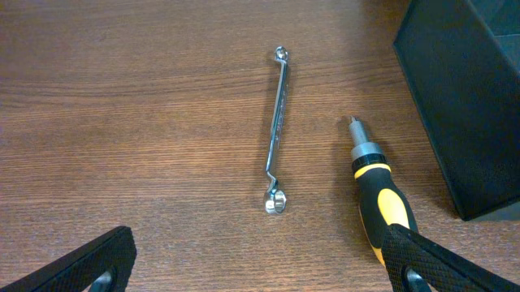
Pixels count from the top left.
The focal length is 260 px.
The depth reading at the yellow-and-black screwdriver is 15.8 cm.
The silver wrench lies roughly 9.9 cm from the fingertips.
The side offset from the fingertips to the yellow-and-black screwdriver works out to 7.6 cm to the right.
